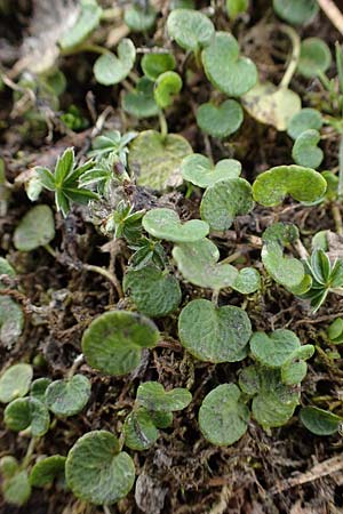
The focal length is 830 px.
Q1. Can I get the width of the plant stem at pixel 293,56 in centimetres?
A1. 0.1

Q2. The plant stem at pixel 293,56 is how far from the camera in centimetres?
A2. 14.0

